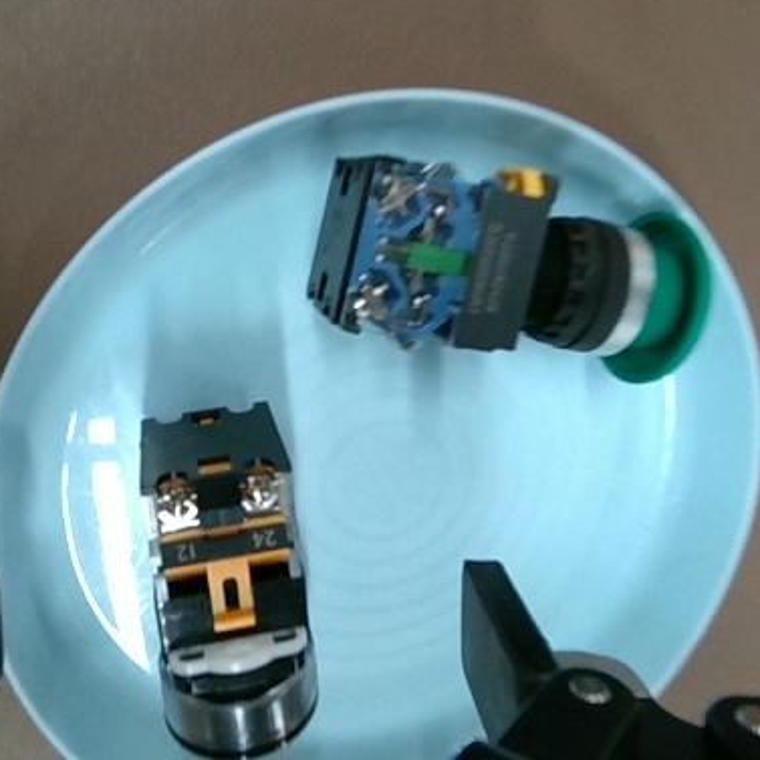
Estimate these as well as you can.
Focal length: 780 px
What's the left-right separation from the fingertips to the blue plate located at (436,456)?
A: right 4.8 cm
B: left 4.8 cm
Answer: A
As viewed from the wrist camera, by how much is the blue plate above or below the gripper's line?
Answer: Up 1.6 cm
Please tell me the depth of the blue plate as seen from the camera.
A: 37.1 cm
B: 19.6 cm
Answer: B
